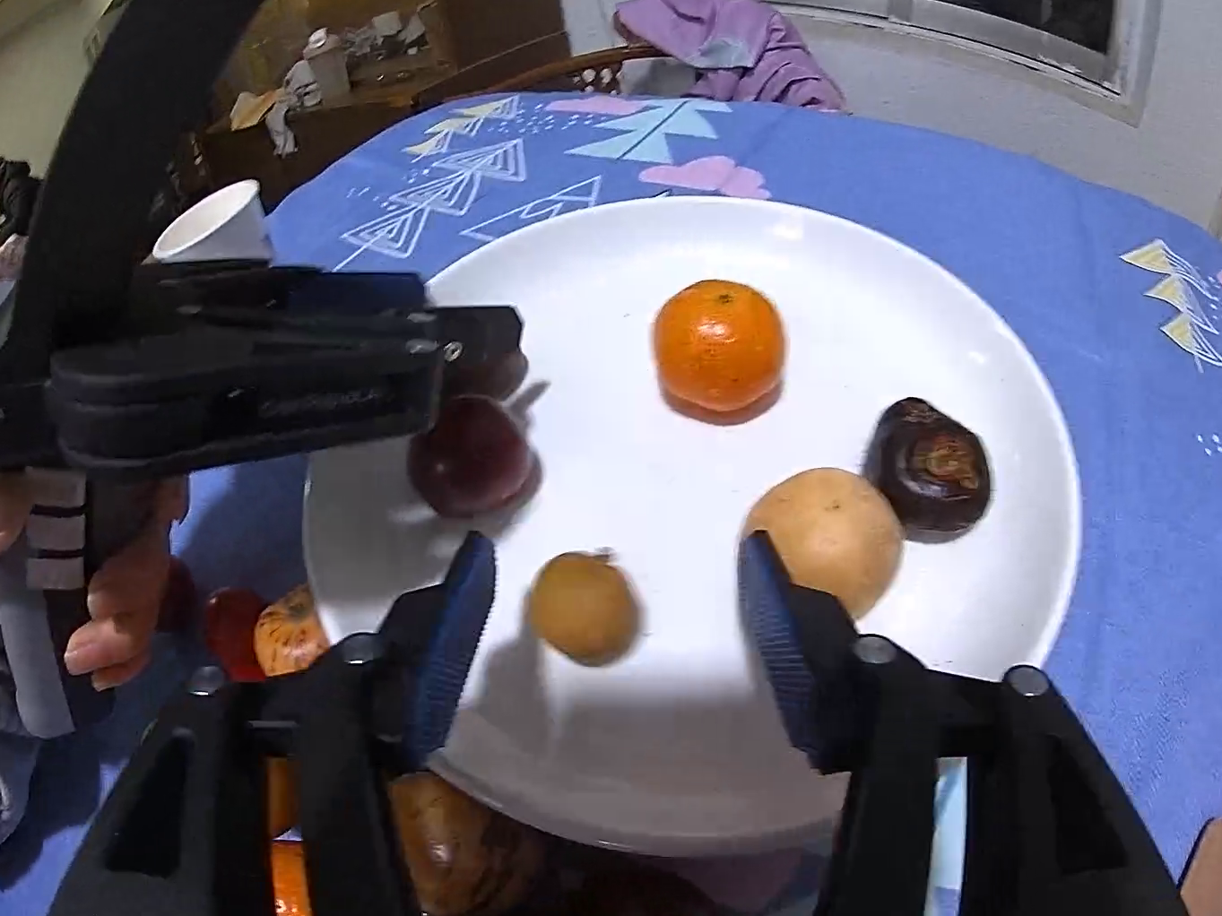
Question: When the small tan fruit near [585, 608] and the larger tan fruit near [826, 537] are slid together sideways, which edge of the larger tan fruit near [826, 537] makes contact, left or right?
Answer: Left

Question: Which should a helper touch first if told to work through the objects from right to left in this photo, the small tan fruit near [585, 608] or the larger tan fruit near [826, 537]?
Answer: The larger tan fruit

